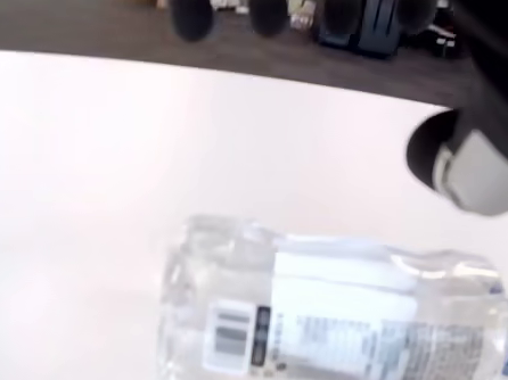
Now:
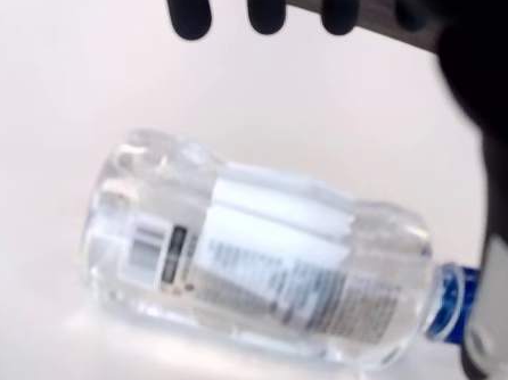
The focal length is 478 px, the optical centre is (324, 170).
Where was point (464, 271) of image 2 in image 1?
out of view
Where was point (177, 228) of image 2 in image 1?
[260, 308]
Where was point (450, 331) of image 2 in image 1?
out of view
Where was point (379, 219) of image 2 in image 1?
[449, 268]
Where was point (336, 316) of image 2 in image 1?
[428, 369]
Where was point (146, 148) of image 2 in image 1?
[209, 234]
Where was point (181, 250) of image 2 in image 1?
[268, 330]
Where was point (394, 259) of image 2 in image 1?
[474, 303]
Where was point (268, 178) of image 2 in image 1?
[336, 246]
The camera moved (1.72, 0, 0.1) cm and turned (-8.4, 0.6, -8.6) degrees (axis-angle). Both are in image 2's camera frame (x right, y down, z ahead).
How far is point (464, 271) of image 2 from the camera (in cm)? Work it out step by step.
Match in image 1: out of view, so can't triangulate
Depth by eye: about 16.4 cm
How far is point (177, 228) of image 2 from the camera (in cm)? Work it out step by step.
Match in image 1: (260, 308)
Lens distortion: too large to triangulate
Depth by eye: about 12.1 cm
